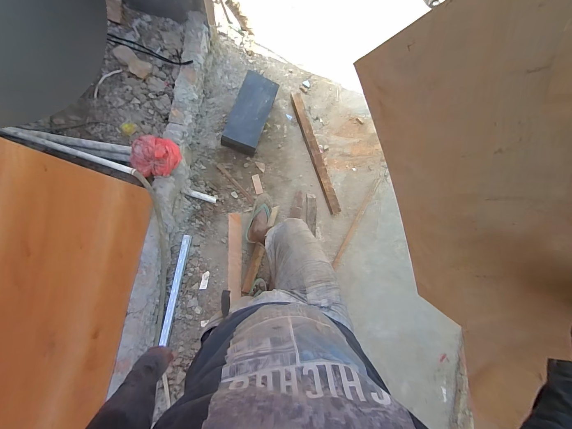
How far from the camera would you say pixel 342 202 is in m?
1.603

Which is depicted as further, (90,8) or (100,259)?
(90,8)

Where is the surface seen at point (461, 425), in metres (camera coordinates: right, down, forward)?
(0.978, 1.180, 1.415)

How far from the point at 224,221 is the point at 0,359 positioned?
2.996 ft

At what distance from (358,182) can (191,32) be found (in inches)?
48.50

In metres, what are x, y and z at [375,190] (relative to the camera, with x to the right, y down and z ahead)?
(0.561, -0.151, 1.590)

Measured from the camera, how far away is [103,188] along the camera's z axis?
902mm

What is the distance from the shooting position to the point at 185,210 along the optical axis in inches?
53.57

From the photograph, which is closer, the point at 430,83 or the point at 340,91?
the point at 430,83

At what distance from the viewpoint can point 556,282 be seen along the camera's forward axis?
457mm

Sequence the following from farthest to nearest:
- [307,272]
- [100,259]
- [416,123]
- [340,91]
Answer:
[340,91] > [100,259] > [307,272] > [416,123]

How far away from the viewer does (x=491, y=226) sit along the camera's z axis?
0.535 meters

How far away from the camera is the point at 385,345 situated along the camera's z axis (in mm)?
1488

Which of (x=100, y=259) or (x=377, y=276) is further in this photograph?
(x=377, y=276)

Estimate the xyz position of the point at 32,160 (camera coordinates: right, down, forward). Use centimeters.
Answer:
(-67.5, -14.4, 67.5)

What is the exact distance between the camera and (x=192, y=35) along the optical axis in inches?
51.61

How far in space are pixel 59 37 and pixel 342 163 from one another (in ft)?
4.880

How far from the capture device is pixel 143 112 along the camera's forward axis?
1.256m

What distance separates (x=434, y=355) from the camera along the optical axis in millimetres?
1472

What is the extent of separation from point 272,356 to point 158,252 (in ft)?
3.179

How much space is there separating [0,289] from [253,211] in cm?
93.7

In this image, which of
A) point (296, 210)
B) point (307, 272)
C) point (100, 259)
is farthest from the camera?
point (296, 210)

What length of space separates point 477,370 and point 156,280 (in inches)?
49.54
